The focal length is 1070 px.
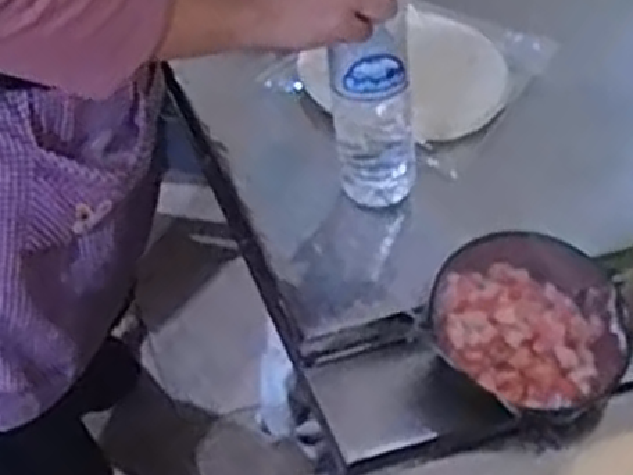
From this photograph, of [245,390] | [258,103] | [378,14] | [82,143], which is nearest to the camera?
[378,14]

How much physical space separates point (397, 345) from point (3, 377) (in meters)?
0.413

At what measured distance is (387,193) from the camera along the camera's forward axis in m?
0.958

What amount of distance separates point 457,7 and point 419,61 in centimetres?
10.2

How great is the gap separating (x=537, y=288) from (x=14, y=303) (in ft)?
1.521

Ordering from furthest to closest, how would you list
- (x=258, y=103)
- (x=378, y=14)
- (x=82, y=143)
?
(x=258, y=103) > (x=82, y=143) > (x=378, y=14)

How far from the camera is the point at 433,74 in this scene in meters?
1.073

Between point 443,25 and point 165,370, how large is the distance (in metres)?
0.931

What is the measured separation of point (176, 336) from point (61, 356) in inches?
31.14

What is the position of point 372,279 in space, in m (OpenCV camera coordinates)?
(0.050, 0.038, 1.001)

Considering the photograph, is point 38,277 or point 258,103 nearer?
point 38,277

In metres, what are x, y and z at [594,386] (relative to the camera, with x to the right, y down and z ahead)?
(0.199, 0.107, 0.813)

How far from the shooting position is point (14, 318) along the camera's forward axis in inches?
39.01

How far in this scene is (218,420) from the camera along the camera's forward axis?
1754mm

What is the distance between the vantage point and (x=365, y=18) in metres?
0.798

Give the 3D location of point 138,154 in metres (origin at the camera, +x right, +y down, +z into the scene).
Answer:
(-0.157, -0.073, 0.931)

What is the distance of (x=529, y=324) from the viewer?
0.841 metres

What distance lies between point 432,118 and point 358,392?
292mm

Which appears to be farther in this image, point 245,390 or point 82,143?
point 245,390

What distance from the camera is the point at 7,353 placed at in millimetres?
1025

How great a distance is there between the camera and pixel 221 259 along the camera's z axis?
1.958 m

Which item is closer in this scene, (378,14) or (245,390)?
(378,14)

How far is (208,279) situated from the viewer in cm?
193.1
